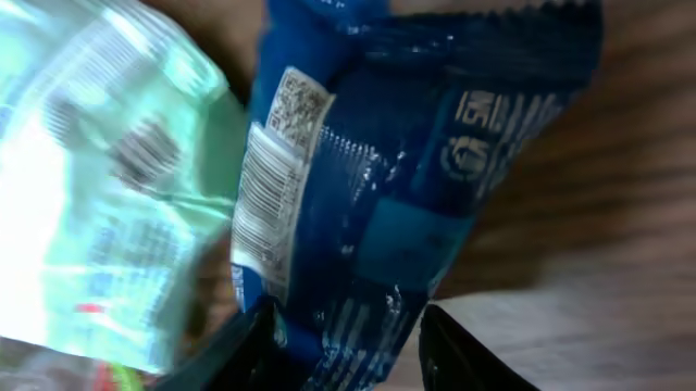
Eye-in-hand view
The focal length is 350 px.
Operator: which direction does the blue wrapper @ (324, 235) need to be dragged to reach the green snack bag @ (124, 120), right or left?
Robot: left
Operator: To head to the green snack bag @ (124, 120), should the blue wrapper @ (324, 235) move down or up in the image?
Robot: up
